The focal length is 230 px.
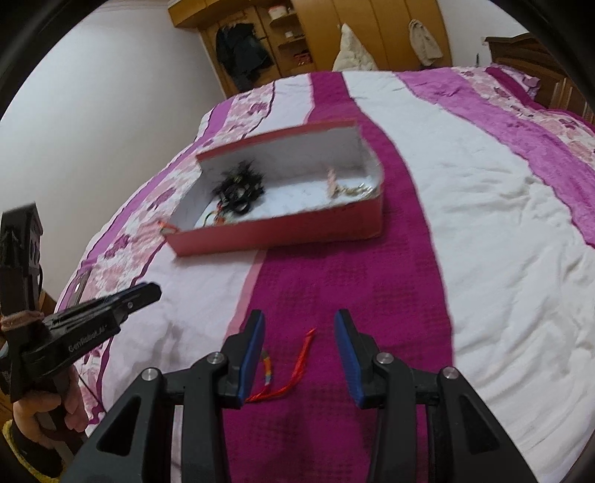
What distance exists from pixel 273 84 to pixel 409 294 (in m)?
1.324

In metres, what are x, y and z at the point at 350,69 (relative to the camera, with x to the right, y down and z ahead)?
(0.538, -1.914, 1.677)

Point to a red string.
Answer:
(303,362)

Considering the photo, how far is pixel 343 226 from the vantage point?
22.1 centimetres

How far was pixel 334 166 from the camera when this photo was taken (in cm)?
33.7

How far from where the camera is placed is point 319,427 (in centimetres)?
12.3

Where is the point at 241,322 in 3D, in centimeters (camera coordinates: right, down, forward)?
(-5.1, 5.9, 19.8)

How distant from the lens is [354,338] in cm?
9.2

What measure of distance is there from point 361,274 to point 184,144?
2.494m

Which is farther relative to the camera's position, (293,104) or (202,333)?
(293,104)

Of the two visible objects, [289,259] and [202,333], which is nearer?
[202,333]

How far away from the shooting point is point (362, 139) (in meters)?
0.282

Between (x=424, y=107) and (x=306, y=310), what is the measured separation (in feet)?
2.398

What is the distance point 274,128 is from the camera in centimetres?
64.6

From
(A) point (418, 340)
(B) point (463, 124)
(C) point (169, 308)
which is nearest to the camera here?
(A) point (418, 340)

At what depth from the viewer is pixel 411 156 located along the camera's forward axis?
313 mm

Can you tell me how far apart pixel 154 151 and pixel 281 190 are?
202.8 cm

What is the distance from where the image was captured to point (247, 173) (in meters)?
0.331
